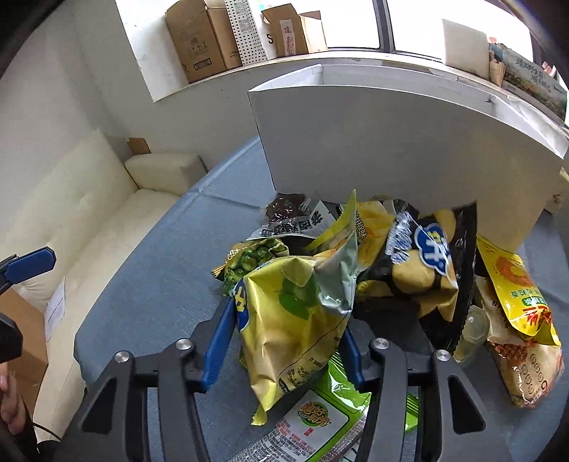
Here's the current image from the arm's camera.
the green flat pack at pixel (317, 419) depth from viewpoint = 9.4 cm
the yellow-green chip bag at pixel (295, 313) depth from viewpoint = 9.2 cm
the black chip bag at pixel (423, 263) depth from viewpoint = 10.1 cm
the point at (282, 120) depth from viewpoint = 16.5 cm
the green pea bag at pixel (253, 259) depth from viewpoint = 14.9 cm
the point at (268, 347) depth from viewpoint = 8.4 cm
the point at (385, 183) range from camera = 16.6 cm
